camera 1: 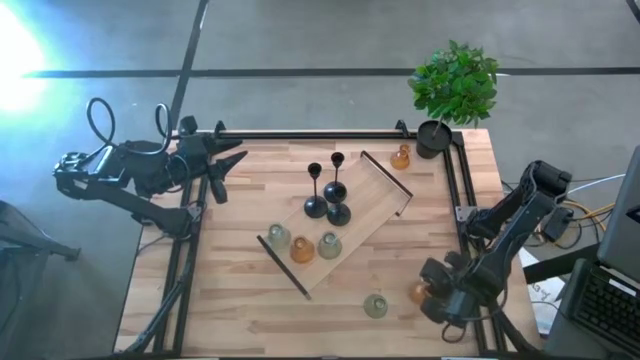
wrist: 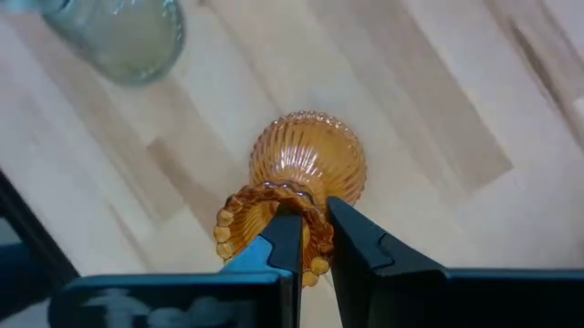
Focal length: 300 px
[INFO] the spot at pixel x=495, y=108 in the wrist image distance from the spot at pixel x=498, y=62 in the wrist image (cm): 2.5
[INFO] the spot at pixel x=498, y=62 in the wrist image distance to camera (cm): 16.0
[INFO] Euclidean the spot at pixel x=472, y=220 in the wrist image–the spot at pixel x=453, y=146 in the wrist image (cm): 4.6
